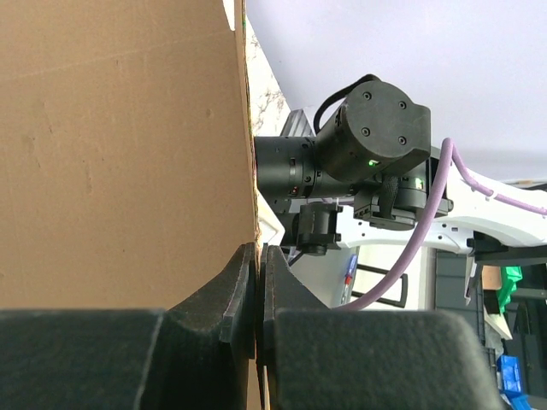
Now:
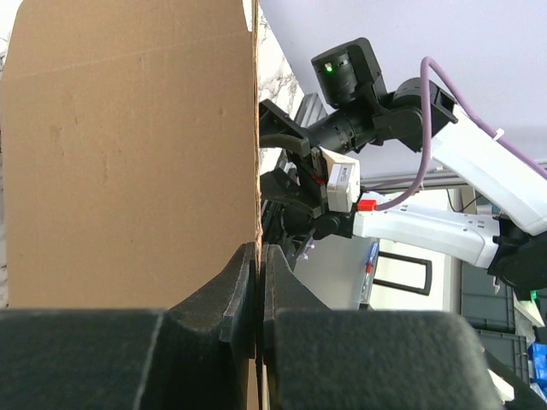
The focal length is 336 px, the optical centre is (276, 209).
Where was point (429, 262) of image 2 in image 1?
[405, 275]
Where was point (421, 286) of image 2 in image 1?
[397, 299]
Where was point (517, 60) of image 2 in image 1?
[486, 89]
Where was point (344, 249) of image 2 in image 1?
[325, 262]
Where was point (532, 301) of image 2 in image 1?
[500, 314]
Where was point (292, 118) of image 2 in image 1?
[279, 132]
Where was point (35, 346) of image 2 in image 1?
on the gripper
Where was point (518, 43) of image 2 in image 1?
[487, 74]
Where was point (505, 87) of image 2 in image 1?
[476, 112]
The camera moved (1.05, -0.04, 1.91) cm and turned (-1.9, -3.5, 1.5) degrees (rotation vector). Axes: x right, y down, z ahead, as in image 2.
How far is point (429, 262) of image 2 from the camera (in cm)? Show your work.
Match in image 1: (405, 275)
Lens distortion: small
With the camera's turn undone = (405, 275) rotated by (1.9, 3.5, -1.5) degrees = (430, 261)
Disparity in x = 430 - 429 = 1 px, too small to triangulate
Depth ≈ 164.1 cm
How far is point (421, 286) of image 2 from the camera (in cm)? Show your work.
Match in image 1: (397, 299)
Lens distortion: small
With the camera's turn undone = (397, 299) rotated by (1.9, 3.5, -1.5) degrees = (422, 286)
Disparity in x = 422 - 421 = 1 px, too small to triangulate
Depth ≈ 161.0 cm
